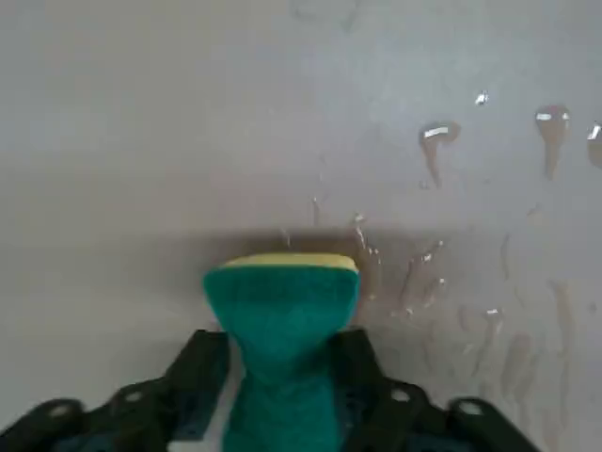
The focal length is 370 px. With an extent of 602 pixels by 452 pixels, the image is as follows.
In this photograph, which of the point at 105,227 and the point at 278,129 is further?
the point at 105,227

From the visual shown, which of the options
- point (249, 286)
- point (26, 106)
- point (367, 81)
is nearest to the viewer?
point (249, 286)

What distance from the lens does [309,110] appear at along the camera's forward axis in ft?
0.534

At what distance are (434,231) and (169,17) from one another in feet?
0.510

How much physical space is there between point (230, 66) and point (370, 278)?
11.6 cm

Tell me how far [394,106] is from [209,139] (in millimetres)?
86

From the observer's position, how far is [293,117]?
16.4 cm

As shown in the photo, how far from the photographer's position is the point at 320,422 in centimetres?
13.5

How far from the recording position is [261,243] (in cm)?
17.5

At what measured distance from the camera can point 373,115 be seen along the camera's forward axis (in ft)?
0.521

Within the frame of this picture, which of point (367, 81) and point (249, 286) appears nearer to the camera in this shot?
point (249, 286)

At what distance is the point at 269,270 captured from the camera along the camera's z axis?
0.134 meters

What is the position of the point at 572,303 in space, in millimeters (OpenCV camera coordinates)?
(117, 32, 157)

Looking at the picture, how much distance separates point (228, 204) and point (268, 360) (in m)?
0.076

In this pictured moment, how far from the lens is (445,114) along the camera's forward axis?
0.506ft

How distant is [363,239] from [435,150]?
50mm

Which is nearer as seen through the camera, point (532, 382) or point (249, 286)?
point (249, 286)

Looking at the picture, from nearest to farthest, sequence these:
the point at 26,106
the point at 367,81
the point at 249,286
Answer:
the point at 249,286, the point at 367,81, the point at 26,106

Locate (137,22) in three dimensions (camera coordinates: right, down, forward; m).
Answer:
(-0.078, -0.098, 0.170)

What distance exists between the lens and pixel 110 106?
0.177m

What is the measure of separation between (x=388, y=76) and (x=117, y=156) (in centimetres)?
13.5

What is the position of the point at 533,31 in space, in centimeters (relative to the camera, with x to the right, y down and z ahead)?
(9.2, -8.0, 14.5)

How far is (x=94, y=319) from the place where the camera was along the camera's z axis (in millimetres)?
195
